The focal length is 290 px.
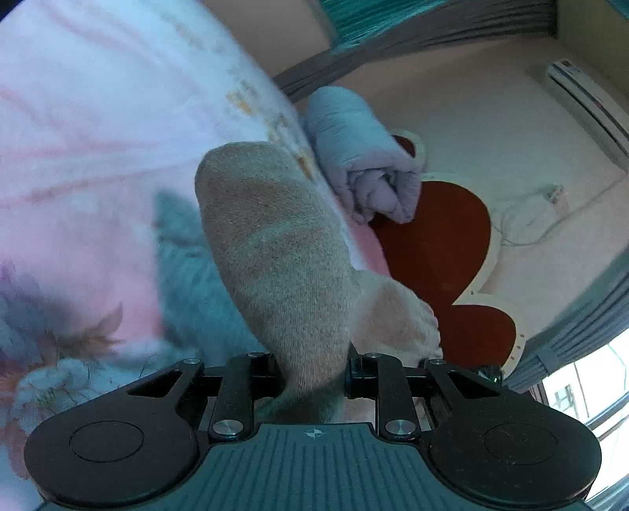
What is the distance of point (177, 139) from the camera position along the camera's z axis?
0.895 ft

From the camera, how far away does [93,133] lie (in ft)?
0.53

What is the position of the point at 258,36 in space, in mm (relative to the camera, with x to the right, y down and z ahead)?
(-312, -1298, 1207)

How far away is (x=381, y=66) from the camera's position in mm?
1571

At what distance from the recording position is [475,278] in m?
1.14

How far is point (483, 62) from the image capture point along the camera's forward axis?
142.9 centimetres

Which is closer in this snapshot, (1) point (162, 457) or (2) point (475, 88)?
(1) point (162, 457)

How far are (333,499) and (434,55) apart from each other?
7.568 ft

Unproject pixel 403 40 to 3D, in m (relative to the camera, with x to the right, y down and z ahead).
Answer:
(0.543, -1.432, 1.331)

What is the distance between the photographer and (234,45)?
751 mm

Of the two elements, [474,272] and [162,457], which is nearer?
[162,457]

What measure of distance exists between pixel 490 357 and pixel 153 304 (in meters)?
1.23

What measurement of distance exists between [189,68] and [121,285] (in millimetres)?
422

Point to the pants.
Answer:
[282, 266]

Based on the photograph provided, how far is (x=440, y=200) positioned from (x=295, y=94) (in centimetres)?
106.5

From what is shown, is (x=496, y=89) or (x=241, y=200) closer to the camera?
(x=241, y=200)

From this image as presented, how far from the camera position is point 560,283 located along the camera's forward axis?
3.205 ft

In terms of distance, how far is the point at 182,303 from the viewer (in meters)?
0.18
